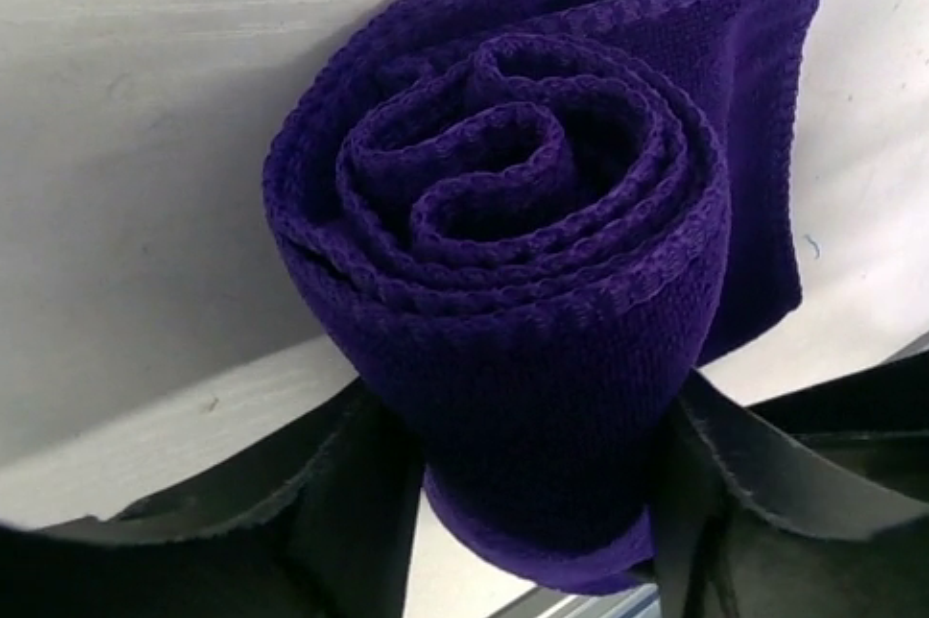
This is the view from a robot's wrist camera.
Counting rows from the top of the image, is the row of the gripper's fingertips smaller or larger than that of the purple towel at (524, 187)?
larger
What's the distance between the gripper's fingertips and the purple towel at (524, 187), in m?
0.060 metres
